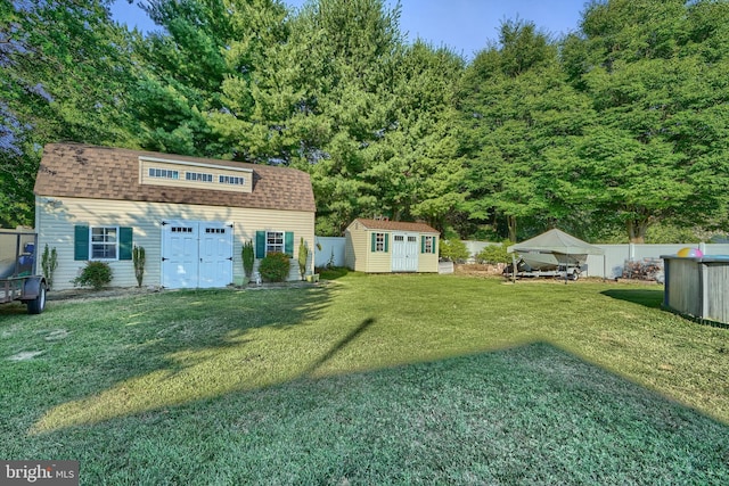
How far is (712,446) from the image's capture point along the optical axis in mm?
2432

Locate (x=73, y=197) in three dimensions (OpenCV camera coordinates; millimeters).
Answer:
(-8532, -1336, 9680)

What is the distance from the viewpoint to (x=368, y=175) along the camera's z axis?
1816cm

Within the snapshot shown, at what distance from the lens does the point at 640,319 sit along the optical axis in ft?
21.9

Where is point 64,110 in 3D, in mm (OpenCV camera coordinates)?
(-8771, -3861, 9648)

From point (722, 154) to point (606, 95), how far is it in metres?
6.02

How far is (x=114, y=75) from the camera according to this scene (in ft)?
29.0

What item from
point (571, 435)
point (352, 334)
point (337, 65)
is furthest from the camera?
point (337, 65)

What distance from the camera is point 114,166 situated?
10.6m

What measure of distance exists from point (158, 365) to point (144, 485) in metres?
2.30

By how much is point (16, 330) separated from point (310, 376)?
5.22 meters

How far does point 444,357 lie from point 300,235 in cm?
972

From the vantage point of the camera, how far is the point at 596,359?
4.32 metres

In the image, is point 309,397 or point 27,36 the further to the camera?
point 27,36

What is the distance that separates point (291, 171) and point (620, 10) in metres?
21.2

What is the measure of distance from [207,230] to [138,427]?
31.4 feet

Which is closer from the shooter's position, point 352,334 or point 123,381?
point 123,381

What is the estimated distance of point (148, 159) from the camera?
35.4 ft

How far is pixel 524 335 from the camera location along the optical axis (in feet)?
17.8

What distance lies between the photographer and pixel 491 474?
211 cm

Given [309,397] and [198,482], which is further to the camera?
[309,397]

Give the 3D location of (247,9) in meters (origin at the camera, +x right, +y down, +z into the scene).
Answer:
(-5.89, -11.78, 16.66)

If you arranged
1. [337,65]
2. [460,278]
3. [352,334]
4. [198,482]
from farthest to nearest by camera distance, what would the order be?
[337,65]
[460,278]
[352,334]
[198,482]
